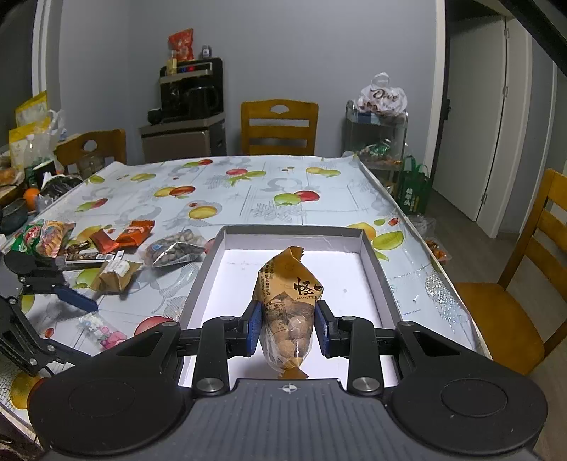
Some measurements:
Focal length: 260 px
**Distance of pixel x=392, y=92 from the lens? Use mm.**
1154

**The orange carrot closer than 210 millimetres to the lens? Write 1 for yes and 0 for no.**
Orange carrot not found

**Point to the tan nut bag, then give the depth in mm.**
x=288, y=311, 130 millimetres

